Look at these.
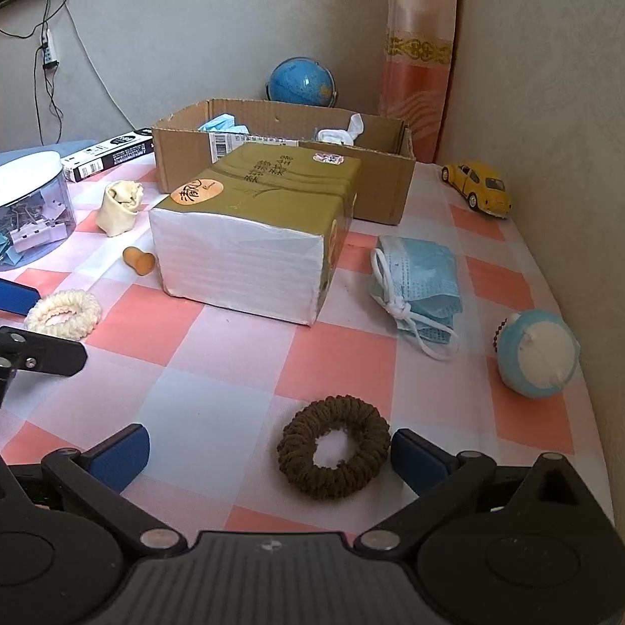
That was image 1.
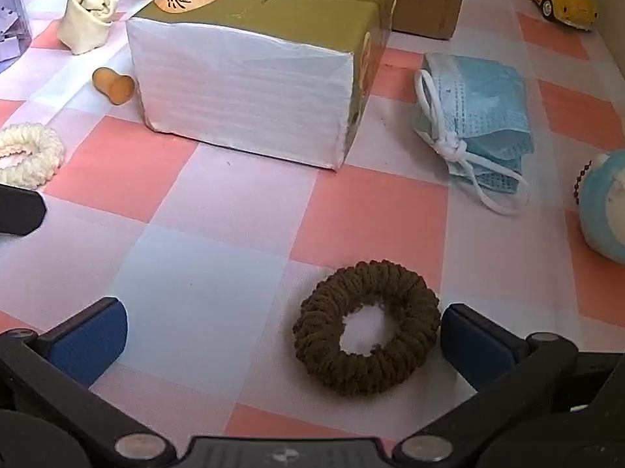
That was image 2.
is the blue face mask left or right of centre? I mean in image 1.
right
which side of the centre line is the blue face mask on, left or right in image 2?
right
